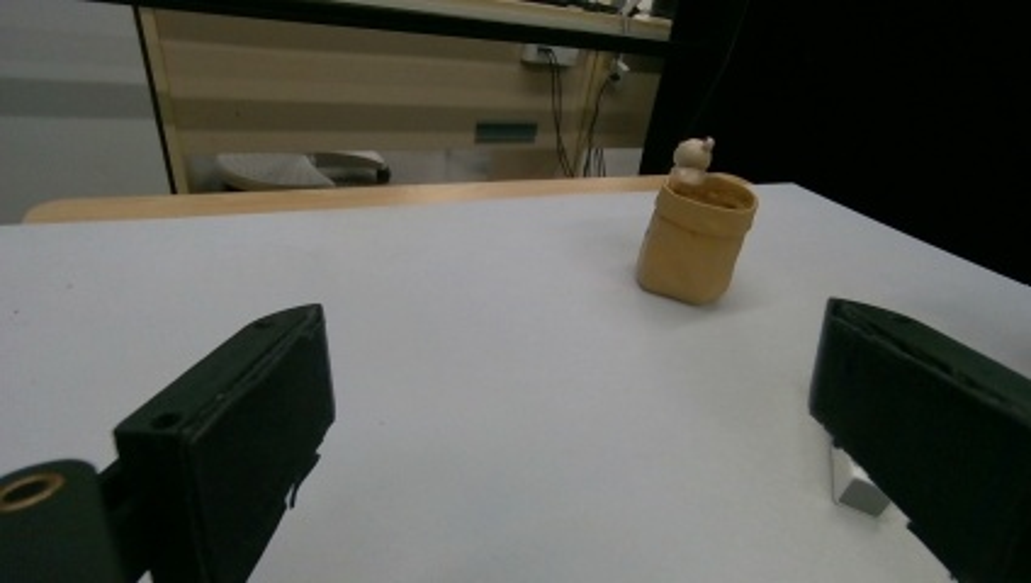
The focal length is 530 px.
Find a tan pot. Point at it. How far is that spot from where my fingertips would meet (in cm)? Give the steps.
Where the fingertips would meet: at (560, 326), depth ≈ 11.4 cm
Tan pot: at (703, 214), depth ≈ 34.1 cm
Ahead = object depth − fingertip depth = 34.1 − 11.4 = 22.7 cm
Right of the fingertips ≈ 11.2 cm
Down from the fingertips ≈ -5.7 cm
Straight-line distance = √(ahead² + right² + down²) = √(22.7² + 11.2² + (-5.7)²) = 25.9 cm
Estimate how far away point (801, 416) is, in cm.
29.0
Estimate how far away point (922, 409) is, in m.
0.07
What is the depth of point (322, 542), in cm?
19.1
